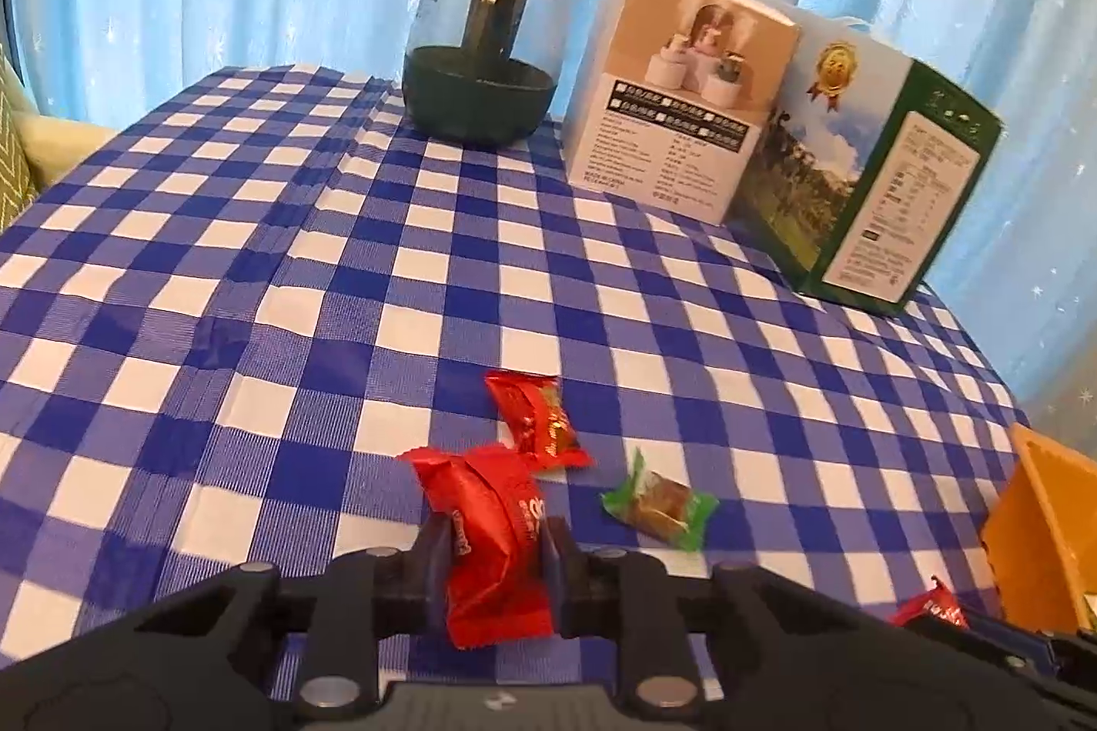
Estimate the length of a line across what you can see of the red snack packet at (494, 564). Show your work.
Real size: about 5.3 cm
Edge pixels: (464, 454), (515, 639)
Apparent size = sqrt((515 - 464)^2 + (639 - 454)^2) = 192 px
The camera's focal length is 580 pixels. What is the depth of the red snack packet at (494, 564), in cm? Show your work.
Depth = focal length * real size / apparent size = 580 * 5.3 / 192 = 16.0 cm
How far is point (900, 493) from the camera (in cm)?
26.5
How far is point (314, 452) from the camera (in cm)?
20.6
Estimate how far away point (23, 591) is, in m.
0.13
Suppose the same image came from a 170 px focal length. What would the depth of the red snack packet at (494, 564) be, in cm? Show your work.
Depth = focal length * real size / apparent size = 170 * 5.3 / 192 = 4.7 cm
